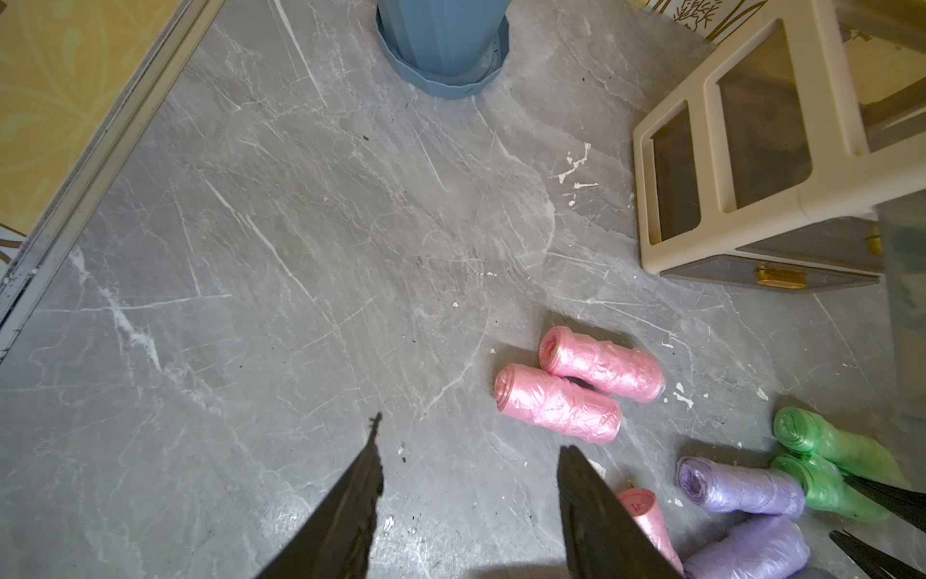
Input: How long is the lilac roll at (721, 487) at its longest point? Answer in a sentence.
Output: The estimated length of the lilac roll at (721, 487) is 110 millimetres.
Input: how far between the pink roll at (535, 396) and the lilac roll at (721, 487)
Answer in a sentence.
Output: A straight line from the pink roll at (535, 396) to the lilac roll at (721, 487) would be 176 millimetres long.
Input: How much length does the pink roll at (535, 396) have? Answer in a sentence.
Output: Judging from the image, the pink roll at (535, 396) is about 104 millimetres long.
